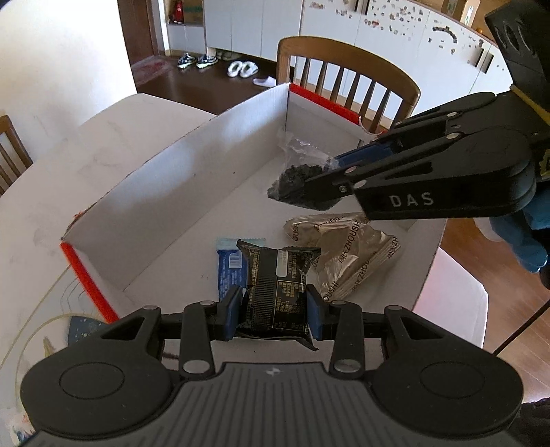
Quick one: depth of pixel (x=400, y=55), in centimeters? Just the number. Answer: 119.7
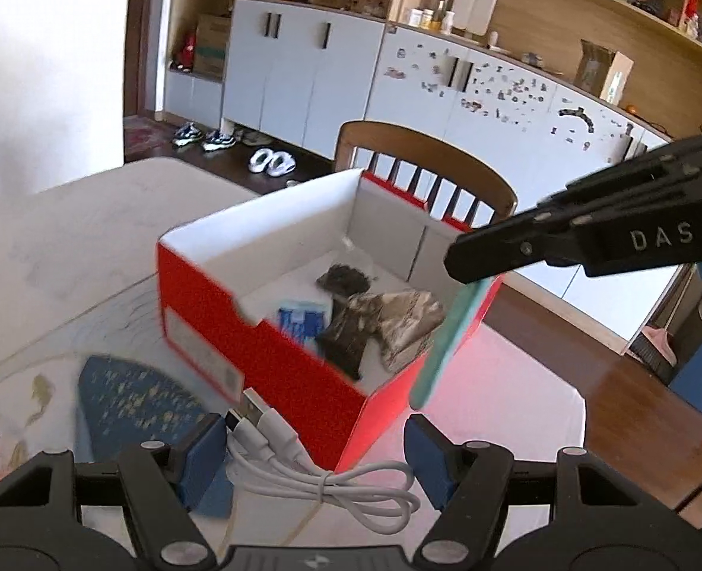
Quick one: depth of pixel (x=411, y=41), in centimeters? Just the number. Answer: 181.1
